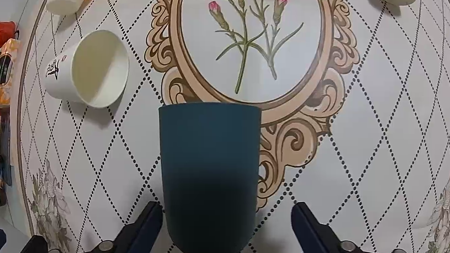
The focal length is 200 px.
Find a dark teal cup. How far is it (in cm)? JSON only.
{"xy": [210, 143], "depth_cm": 10.6}
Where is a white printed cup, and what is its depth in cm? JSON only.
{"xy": [90, 72], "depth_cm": 14.1}
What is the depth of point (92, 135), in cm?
19.1
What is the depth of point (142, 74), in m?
0.177
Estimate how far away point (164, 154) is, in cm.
11.8
